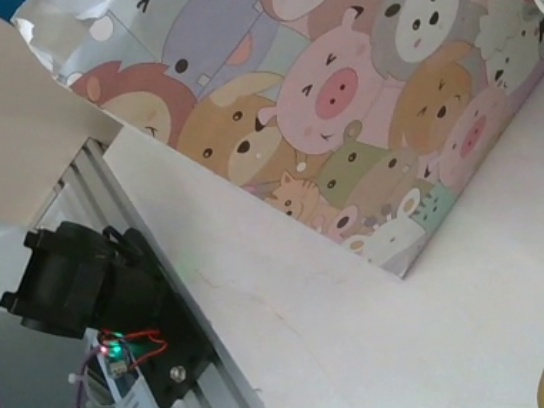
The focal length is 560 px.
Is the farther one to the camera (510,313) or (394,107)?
(510,313)

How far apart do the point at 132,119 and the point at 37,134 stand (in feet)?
1.845

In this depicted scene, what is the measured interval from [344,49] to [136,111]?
0.326 ft

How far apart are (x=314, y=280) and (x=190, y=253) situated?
15.4 cm

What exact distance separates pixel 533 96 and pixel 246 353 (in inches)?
11.12

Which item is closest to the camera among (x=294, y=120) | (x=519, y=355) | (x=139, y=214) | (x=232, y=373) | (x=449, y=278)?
(x=294, y=120)

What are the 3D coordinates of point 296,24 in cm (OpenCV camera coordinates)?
(1.0, -7.6, 23.3)

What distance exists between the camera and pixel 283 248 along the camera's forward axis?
0.465 meters

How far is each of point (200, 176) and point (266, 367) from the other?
0.217m

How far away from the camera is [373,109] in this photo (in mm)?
283

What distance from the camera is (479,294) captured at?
13.77 inches

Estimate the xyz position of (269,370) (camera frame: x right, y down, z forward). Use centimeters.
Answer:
(-0.2, 12.5, 43.1)

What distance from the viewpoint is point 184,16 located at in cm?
20.7

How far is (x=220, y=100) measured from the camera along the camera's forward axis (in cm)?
23.6

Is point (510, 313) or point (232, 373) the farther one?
point (232, 373)

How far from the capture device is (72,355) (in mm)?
599

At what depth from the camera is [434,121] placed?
12.33 inches

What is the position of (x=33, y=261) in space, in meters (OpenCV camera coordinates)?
(-0.182, 0.044, 0.424)

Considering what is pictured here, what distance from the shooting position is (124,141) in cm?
69.9

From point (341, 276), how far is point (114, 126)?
18.69 inches

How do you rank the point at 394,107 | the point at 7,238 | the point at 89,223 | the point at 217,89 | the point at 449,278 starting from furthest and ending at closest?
the point at 89,223 > the point at 7,238 > the point at 449,278 > the point at 394,107 > the point at 217,89

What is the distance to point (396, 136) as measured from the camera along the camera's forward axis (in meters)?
0.302

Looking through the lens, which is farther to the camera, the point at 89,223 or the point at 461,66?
the point at 89,223
